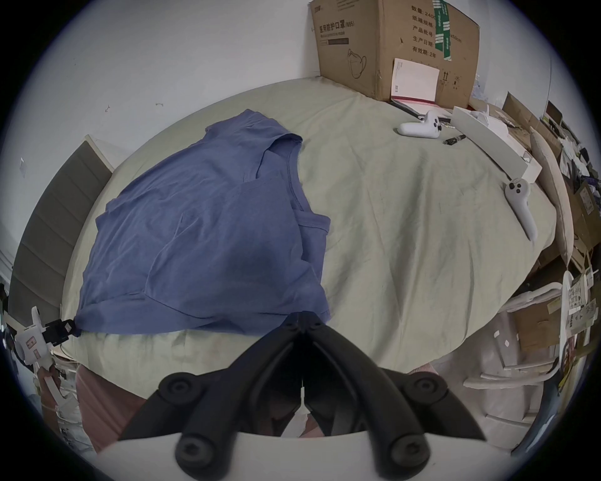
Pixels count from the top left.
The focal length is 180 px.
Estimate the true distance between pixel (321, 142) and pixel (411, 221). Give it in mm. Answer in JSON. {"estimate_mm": 213}
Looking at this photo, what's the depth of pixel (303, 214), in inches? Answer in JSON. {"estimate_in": 8.0}
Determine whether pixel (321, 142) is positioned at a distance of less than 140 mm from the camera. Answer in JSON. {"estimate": false}
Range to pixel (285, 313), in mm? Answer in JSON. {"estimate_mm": 155}
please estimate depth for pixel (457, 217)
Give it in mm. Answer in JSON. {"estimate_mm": 180}
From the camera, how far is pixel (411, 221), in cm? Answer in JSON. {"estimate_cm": 18.8}
